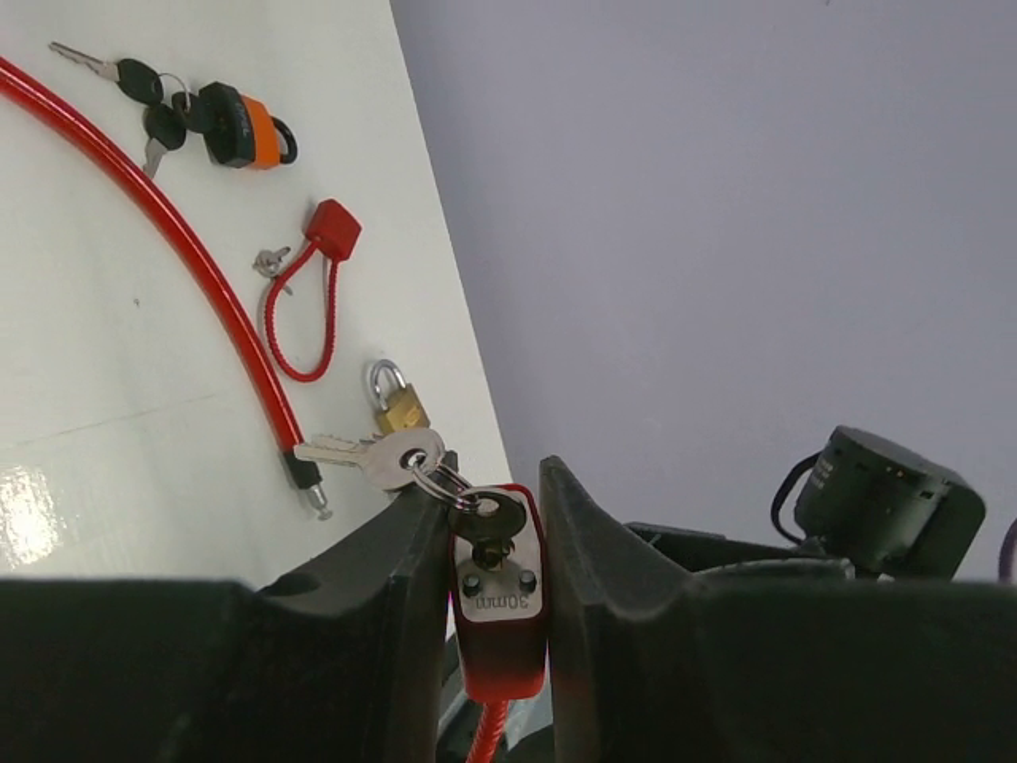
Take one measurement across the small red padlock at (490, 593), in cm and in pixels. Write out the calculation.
True size ~ 1.6 cm
Edges: (451, 596), (546, 589)
Apparent size = sqrt((546 - 451)**2 + (596 - 589)**2) = 95 px
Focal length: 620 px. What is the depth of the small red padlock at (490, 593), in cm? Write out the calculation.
Distance = focal length * true size / apparent size = 620 * 1.6 / 95 = 10.4 cm
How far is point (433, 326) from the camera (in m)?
0.570
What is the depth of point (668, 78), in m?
0.583
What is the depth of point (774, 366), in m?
0.601
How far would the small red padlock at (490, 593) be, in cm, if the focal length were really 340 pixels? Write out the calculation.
Distance = focal length * true size / apparent size = 340 * 1.6 / 95 = 5.7 cm
